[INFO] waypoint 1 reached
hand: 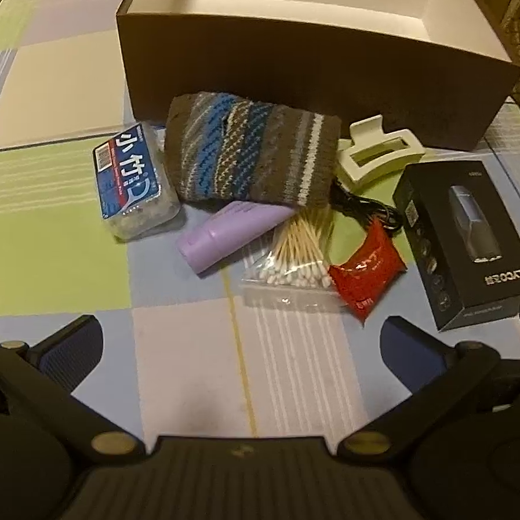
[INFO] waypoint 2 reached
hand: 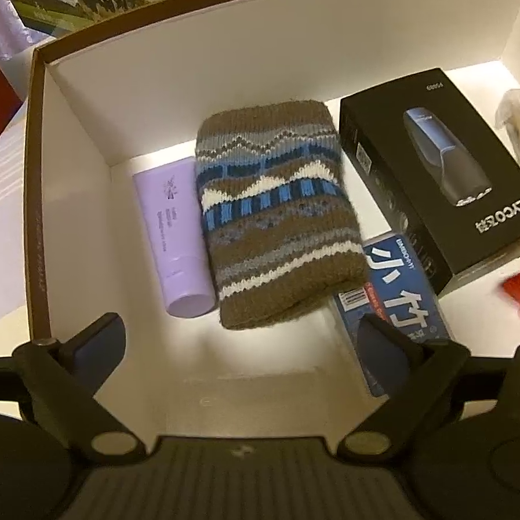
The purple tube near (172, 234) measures 3.4 centimeters across.
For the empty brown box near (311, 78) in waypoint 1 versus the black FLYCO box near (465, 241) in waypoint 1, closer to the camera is the black FLYCO box.
